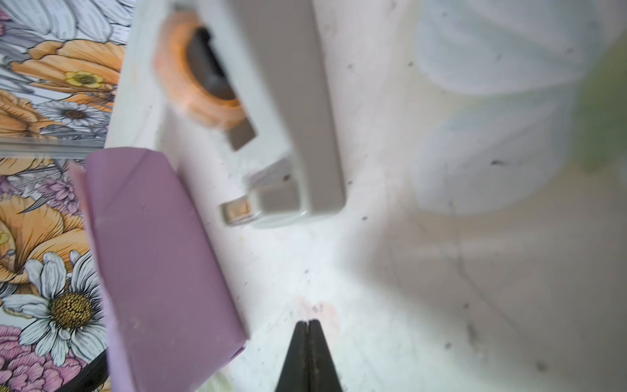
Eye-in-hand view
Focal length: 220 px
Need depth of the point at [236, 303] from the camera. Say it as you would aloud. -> twenty centimetres
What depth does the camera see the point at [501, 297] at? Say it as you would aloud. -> seven centimetres
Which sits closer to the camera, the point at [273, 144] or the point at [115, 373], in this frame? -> the point at [273, 144]
